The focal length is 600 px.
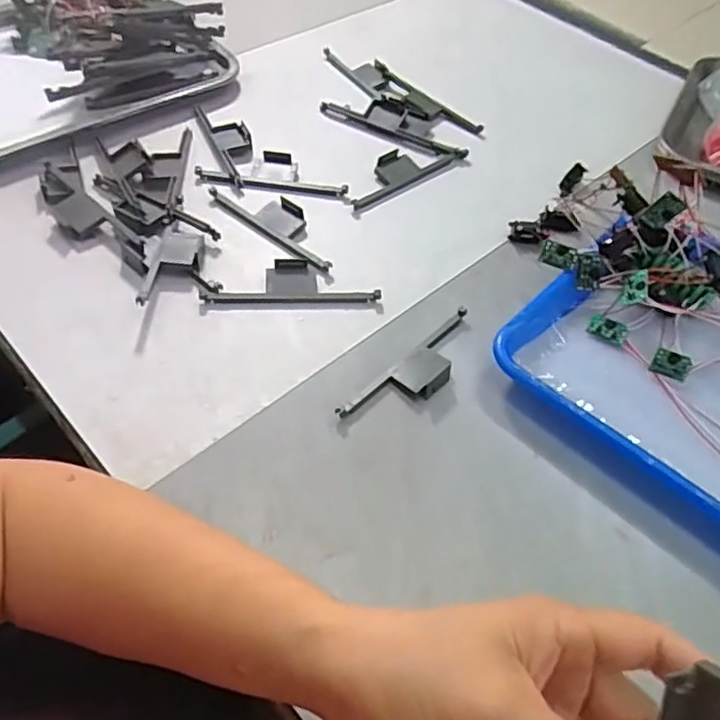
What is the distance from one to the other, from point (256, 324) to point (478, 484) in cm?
20.3

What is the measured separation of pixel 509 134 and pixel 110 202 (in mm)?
417

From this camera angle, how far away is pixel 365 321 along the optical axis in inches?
18.54

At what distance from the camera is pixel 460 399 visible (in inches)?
16.98

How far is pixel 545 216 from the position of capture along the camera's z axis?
563 mm

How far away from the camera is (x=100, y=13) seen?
68.3cm

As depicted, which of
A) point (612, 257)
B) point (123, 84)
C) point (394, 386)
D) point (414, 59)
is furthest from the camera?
point (414, 59)

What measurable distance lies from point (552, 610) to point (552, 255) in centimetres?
33.6

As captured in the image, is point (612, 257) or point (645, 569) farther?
point (612, 257)

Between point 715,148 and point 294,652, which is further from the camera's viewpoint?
point 715,148

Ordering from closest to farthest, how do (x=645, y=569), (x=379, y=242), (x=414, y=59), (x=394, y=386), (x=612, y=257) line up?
1. (x=645, y=569)
2. (x=394, y=386)
3. (x=612, y=257)
4. (x=379, y=242)
5. (x=414, y=59)

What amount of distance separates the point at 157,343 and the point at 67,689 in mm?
235

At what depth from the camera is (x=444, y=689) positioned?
19.2 cm

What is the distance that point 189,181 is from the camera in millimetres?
549

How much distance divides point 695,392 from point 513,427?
5.63 inches

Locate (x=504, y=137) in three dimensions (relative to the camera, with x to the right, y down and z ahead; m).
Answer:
(0.156, -0.241, 0.654)

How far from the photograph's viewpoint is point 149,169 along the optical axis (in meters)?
0.535

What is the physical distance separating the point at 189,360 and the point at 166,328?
0.036m

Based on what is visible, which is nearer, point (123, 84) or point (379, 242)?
point (379, 242)

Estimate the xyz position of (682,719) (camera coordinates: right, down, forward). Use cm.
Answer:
(9.9, 11.0, 18.4)

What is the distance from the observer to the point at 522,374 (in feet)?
1.385

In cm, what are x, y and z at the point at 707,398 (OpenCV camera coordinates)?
(25.6, 2.8, 44.4)

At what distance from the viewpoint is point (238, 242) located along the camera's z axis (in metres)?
0.512
